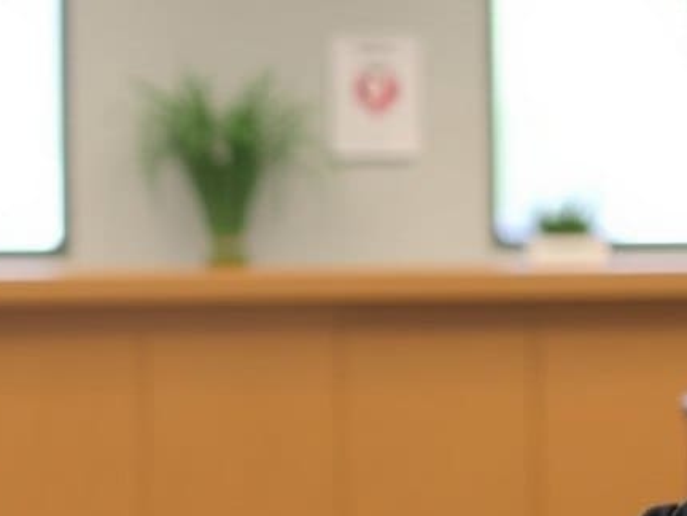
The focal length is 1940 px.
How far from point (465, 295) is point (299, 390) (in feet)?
1.11

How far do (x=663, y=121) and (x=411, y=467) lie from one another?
4.21 metres

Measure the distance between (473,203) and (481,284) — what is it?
3.89m

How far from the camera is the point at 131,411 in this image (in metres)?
3.43

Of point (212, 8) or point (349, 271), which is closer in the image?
point (349, 271)

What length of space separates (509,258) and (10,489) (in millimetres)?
4057

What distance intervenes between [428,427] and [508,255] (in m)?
3.92

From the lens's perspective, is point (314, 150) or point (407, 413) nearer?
point (407, 413)

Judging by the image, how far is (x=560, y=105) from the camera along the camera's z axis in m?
7.38

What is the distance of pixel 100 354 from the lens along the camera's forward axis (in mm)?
3424

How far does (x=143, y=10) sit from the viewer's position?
23.5 feet

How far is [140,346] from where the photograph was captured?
3.43 metres

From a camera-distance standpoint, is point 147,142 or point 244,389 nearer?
point 244,389

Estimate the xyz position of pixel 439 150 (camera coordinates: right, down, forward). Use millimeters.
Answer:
(361, -405, 7306)

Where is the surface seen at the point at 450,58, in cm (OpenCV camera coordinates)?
(40, -75, 726)

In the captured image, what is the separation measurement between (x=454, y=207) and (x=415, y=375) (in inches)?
153

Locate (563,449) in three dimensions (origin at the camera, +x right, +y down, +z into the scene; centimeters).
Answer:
(39, 34, 349)

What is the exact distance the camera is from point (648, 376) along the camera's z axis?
350 cm

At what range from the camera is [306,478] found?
345 cm

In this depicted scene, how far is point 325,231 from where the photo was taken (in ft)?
24.0

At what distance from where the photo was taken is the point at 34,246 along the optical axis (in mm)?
7262
